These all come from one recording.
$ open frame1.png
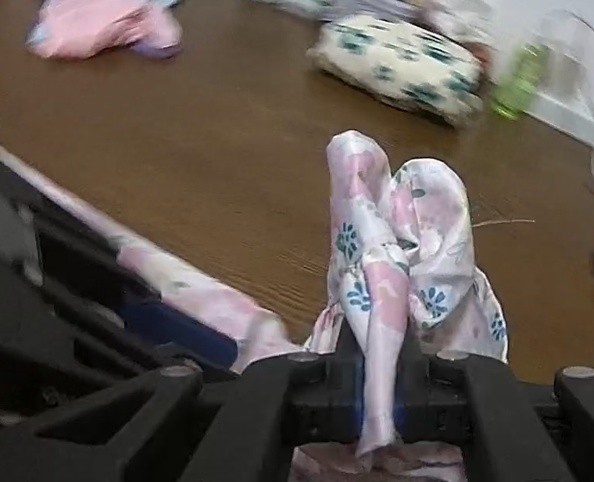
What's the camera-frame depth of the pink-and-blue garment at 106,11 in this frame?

About 0.496 m from the camera.

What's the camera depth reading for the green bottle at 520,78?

0.595 m.

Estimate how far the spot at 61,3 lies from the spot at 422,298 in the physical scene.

Straight line: 0.516 m.

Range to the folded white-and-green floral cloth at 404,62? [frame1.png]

Approximately 0.515 m.

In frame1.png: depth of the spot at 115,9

The depth is 0.500 m.

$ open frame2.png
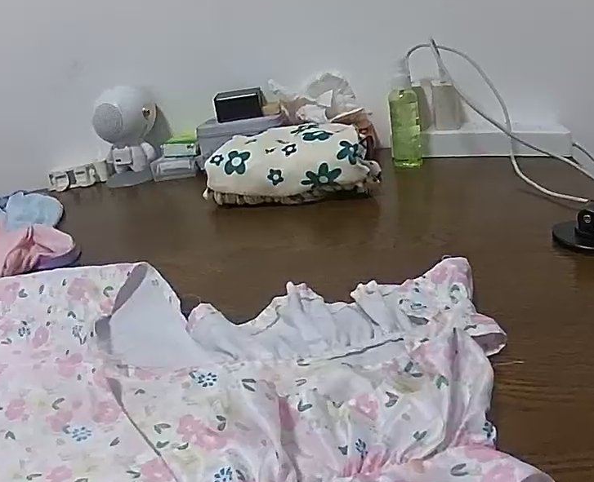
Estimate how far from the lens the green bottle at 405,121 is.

Around 0.661 m.

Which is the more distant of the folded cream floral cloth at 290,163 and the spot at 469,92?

The spot at 469,92 is further away.

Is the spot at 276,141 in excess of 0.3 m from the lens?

Yes

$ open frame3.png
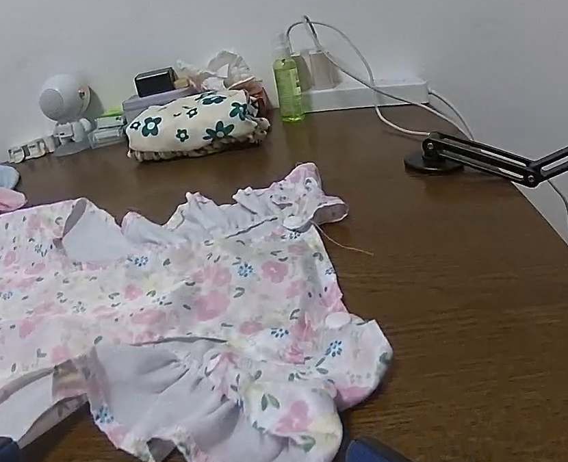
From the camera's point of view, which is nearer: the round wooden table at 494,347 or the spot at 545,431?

That would be the spot at 545,431.

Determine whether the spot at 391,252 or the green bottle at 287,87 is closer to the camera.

Going with the spot at 391,252.

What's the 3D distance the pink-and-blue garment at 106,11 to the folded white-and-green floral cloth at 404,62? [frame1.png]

About 0.284 m apart.

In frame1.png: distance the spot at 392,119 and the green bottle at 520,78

It comes to 0.186 m.

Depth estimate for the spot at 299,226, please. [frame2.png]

I'd say 0.526 m.

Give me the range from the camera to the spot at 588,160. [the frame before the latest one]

It's roughly 0.702 m from the lens.

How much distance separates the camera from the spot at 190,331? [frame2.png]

0.353 m, roughly.

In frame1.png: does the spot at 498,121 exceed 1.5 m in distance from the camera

No

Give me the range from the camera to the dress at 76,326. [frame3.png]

Around 0.281 m.

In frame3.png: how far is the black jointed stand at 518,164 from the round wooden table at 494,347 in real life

approx 0.249 m

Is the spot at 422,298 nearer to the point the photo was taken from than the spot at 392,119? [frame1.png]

Yes

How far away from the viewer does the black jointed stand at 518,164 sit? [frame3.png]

It's 0.431 m away.

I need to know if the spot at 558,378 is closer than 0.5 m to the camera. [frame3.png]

Yes

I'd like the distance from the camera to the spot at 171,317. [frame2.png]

Somewhere near 0.370 m.

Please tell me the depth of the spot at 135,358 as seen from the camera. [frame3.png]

The camera is 0.245 m from the spot at 135,358.

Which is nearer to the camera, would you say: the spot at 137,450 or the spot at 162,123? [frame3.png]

The spot at 137,450 sits closer.

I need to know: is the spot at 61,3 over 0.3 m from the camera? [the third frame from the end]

Yes

